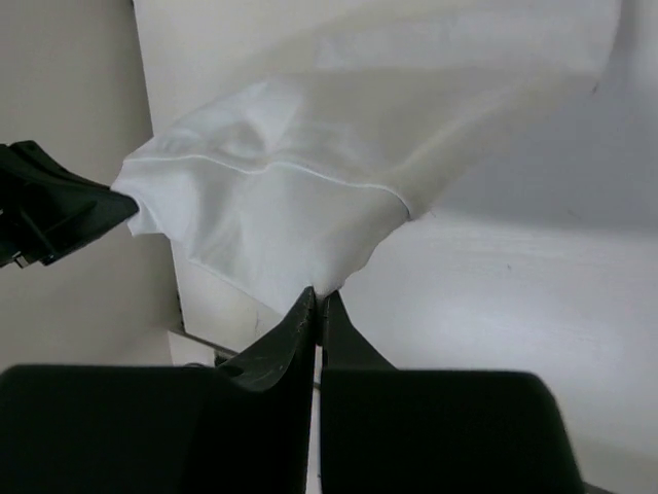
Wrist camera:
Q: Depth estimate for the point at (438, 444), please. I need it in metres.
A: 0.030
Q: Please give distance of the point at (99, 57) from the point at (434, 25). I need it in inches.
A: 27.5
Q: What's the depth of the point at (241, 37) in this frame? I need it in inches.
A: 22.2
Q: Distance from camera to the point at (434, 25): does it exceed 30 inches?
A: no
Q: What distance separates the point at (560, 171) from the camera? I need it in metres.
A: 0.331
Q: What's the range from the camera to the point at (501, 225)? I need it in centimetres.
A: 37.2
